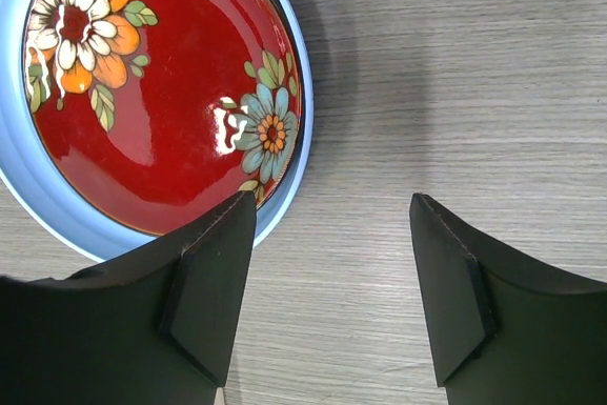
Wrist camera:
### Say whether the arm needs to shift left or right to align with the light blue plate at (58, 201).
Left!

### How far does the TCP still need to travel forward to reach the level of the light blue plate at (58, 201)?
Estimated 4.8 cm.

